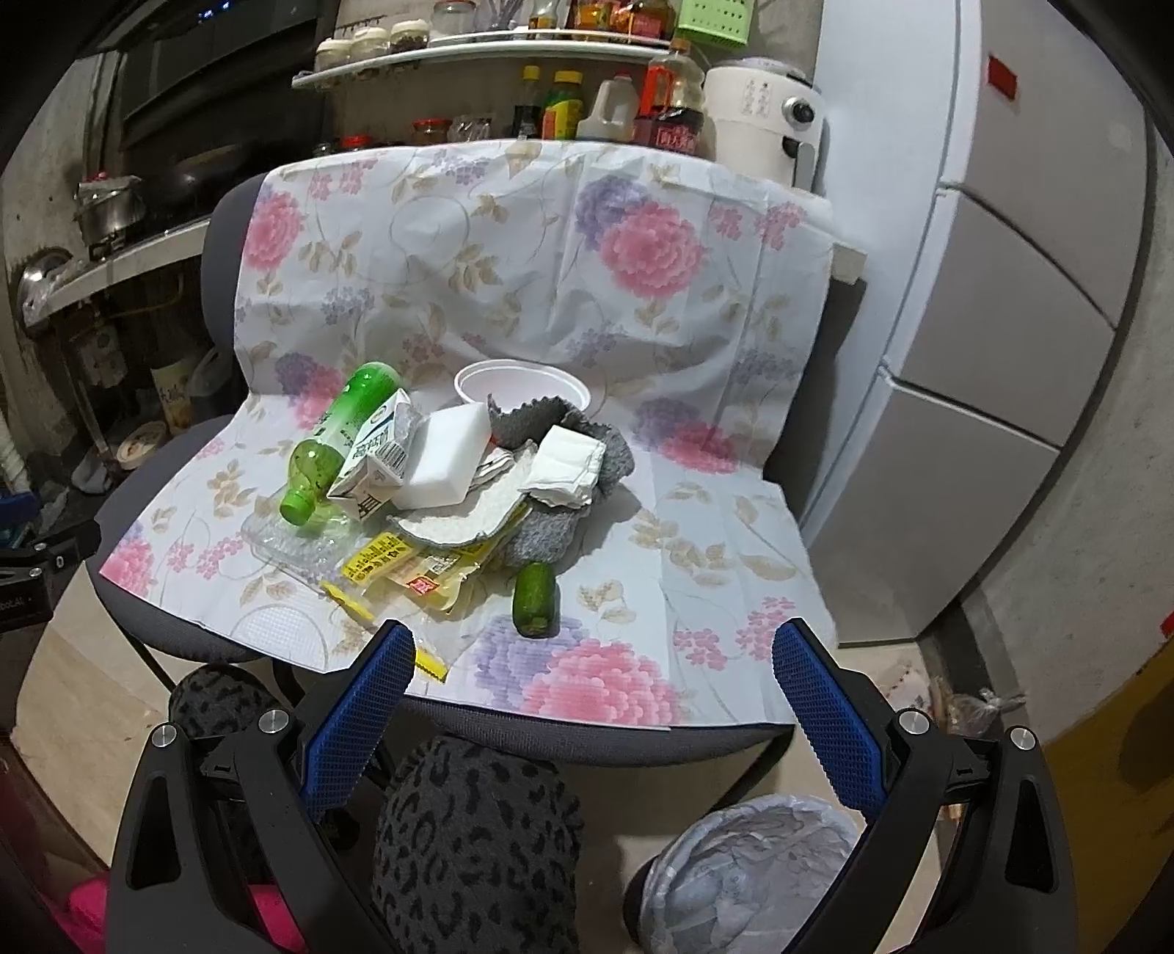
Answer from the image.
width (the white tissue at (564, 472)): 5.6 cm
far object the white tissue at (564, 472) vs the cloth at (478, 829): The white tissue
